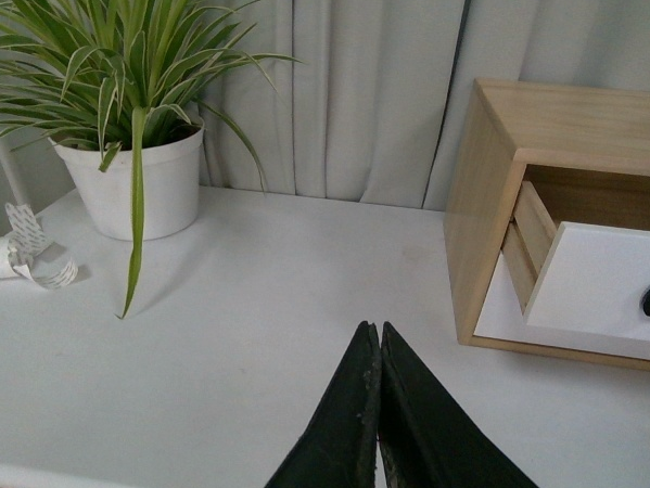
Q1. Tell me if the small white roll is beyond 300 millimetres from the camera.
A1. Yes

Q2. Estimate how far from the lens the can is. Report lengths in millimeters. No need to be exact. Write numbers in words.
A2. Not in frame

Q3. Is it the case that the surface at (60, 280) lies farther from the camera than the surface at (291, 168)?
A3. No

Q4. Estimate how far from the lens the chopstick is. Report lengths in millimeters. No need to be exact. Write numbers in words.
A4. Chopstick not visible

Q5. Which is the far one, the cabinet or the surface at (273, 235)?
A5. The surface at (273, 235)

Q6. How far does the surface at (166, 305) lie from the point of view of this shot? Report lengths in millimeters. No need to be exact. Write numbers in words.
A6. Four hundred seventy-eight millimetres

